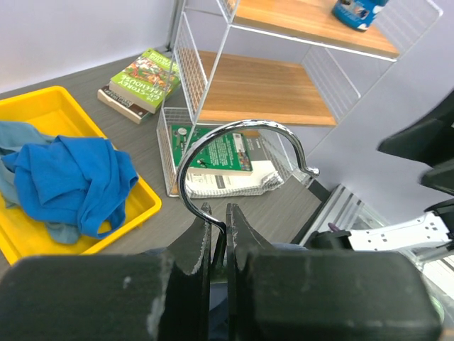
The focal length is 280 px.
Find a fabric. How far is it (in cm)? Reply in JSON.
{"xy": [74, 180], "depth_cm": 47.4}
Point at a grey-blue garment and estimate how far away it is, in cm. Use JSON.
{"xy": [16, 134], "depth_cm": 51.9}
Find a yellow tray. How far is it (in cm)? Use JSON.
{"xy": [51, 109], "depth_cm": 63.2}
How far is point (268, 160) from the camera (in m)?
0.75
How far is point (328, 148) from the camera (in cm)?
81.1
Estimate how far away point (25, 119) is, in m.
0.60
